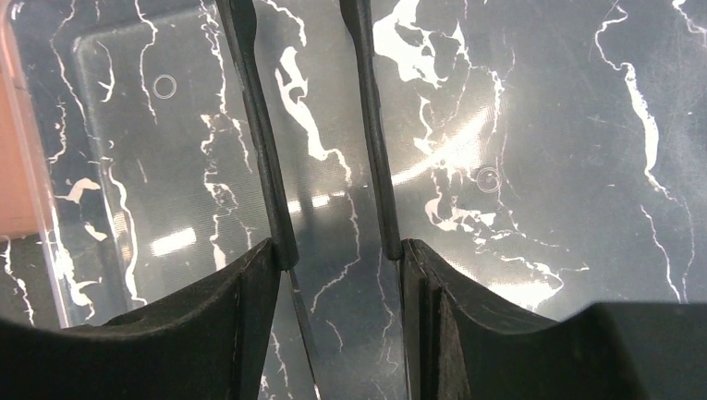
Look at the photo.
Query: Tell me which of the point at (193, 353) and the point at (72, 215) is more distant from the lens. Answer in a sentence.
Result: Of the point at (193, 353) and the point at (72, 215), the camera is farther from the point at (72, 215).
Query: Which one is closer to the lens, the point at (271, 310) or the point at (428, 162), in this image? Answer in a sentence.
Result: Comparing how far the point at (271, 310) and the point at (428, 162) are from the camera, the nearer is the point at (271, 310).
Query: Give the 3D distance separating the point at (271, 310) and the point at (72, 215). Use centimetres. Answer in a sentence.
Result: From the point at (271, 310) to the point at (72, 215) it is 11.9 cm.
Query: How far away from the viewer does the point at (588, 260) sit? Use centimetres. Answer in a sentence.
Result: The range from the camera to the point at (588, 260) is 17.5 cm.
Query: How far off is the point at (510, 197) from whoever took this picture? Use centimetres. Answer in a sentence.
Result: Seen from the camera, the point at (510, 197) lies at a depth of 17.6 cm.
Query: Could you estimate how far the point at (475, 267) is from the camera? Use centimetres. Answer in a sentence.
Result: The range from the camera to the point at (475, 267) is 17.7 cm.
